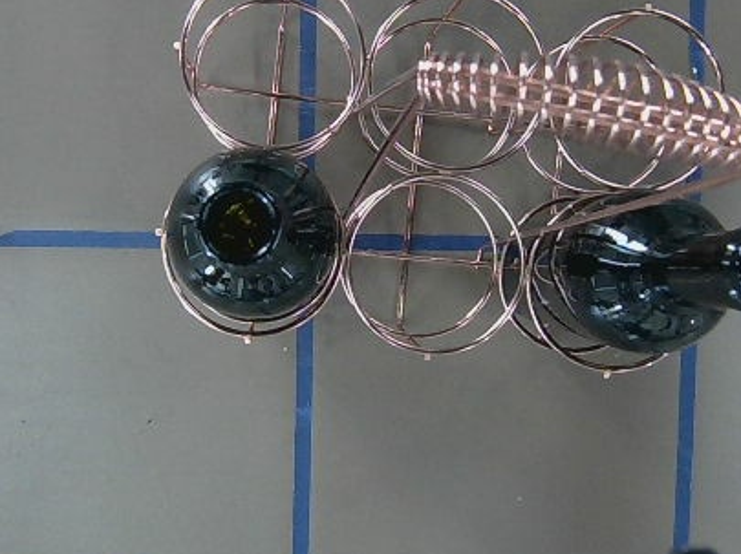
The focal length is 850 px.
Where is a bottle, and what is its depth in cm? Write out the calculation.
Position in the image: (648, 277)
Endpoints: (667, 203), (703, 335)
Span in the image = √((703 − 667)² + (335 − 203)²) = 137 px
Actual span ≈ 5.6 cm
Depth = focal length × actual span / span in the image = 850 × 5.6 / 137 = 34.7 cm
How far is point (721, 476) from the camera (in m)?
0.533
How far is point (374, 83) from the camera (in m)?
0.511
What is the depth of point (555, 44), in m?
0.516
